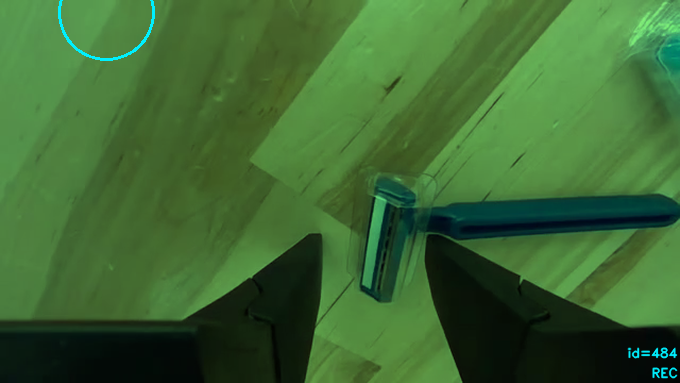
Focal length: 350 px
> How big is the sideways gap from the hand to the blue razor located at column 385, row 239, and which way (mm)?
right by 2 millimeters
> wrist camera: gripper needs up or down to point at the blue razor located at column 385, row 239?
up
